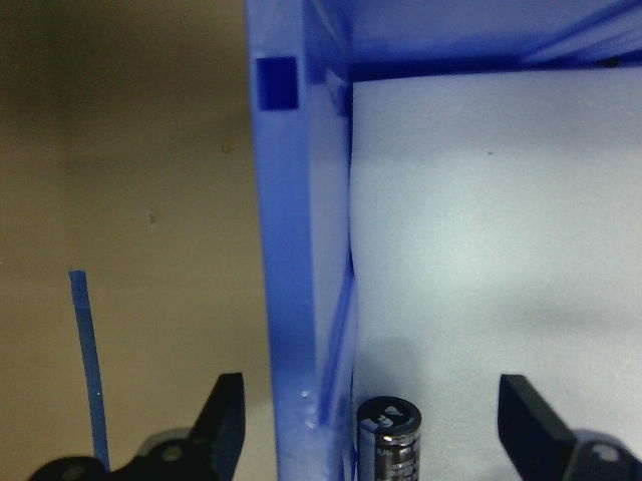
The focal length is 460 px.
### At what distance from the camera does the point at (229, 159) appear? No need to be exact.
24 cm

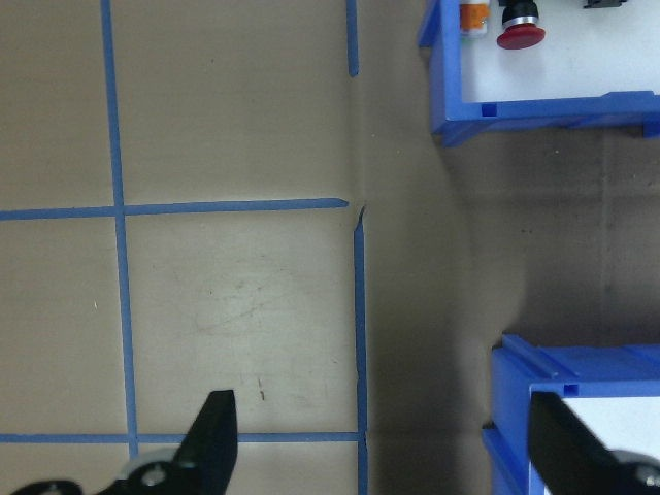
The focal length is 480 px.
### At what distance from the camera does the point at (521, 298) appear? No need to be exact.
47 cm

